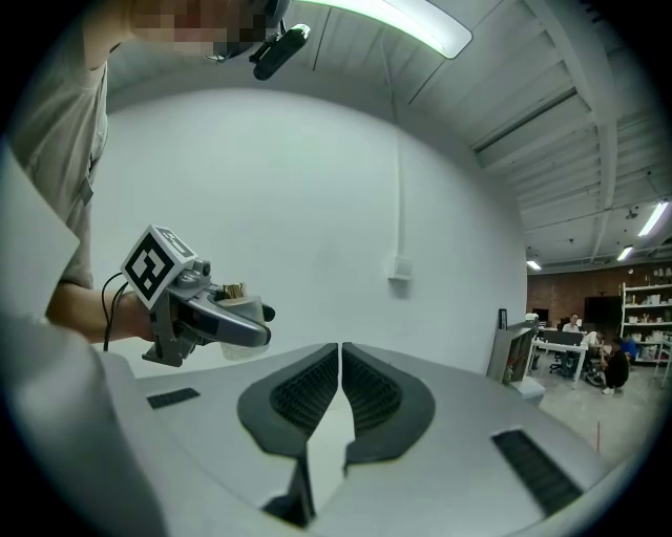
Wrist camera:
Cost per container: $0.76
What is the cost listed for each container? The listed cost is $0.76 per container.
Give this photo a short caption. Hand-held gripper holding a small container
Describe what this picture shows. A fisheye view past a gripper's dark jaws shows a person on the left using another gripper with a black-and-white marker cube to hold a small pale container, with a white wall behind and an office area on the right.
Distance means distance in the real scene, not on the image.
Measure the straight-line distance from pixel (301, 229) to pixel (287, 297). Pixel (287, 297) lies at a distance from pixel (301, 229) of about 23.3 cm.
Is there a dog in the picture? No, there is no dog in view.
